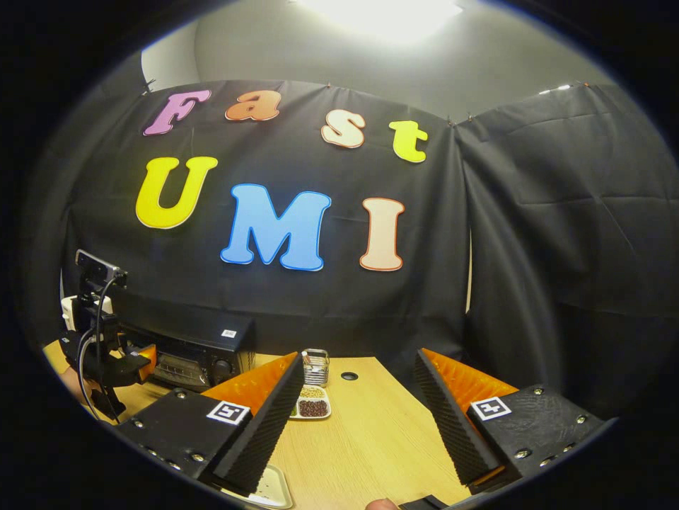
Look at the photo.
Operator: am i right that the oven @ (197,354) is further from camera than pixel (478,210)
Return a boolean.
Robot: false
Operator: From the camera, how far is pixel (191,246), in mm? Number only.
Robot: 619
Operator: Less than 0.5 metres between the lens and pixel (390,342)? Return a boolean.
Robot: false
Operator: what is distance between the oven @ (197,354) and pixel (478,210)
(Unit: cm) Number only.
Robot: 107.9
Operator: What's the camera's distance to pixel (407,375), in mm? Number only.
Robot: 760
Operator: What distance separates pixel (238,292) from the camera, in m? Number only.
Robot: 0.653
